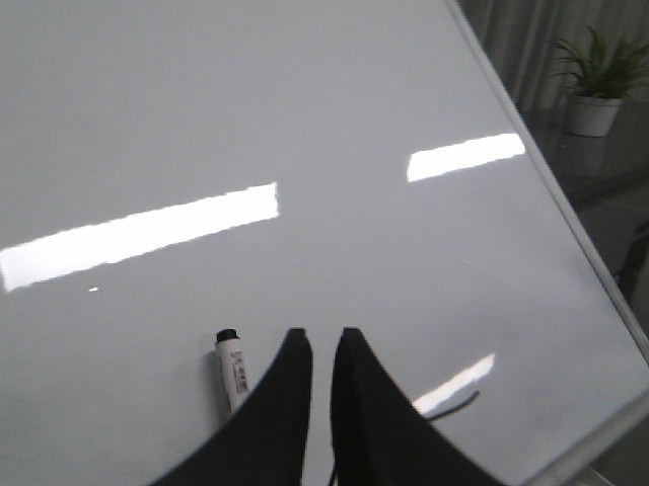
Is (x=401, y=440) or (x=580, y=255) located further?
(x=580, y=255)

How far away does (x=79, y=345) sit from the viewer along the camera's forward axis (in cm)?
30.5

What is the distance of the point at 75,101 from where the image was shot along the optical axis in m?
0.36

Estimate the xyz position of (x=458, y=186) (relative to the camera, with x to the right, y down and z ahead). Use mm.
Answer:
(137, -37, 512)

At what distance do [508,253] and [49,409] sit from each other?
0.41 metres

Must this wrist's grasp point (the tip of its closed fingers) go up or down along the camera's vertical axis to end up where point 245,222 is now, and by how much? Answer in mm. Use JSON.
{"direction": "up", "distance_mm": 34}

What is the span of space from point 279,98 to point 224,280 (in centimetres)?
18.0

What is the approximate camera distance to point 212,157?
397mm

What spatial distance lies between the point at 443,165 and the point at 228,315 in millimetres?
278

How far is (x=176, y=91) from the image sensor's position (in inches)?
15.96

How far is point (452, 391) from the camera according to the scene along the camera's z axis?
40.8 cm

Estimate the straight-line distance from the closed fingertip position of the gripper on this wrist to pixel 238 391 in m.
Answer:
0.21

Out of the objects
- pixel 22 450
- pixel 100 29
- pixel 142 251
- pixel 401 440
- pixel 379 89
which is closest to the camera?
pixel 401 440

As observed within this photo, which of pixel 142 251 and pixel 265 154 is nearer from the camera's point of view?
pixel 142 251

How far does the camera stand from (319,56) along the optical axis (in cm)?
49.4

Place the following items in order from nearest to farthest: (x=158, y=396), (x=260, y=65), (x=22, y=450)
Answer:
1. (x=22, y=450)
2. (x=158, y=396)
3. (x=260, y=65)

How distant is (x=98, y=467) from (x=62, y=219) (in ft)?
0.51

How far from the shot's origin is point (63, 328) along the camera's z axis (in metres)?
0.30

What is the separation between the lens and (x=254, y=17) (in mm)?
472

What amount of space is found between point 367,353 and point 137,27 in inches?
15.60

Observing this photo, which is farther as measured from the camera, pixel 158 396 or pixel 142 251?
pixel 142 251

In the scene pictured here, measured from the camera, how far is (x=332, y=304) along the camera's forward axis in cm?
39.3

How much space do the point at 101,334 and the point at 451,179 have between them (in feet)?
1.16

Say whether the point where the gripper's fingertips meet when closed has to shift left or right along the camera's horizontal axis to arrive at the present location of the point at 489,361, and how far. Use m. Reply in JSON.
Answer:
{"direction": "right", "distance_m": 0.143}

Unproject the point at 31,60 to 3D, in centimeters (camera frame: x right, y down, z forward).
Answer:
(-21.1, -11.7, 36.3)

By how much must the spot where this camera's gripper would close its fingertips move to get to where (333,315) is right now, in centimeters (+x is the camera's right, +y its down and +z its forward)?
(0.7, 3.9, 27.3)

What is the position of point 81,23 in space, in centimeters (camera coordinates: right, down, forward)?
(-18.9, -15.5, 39.1)
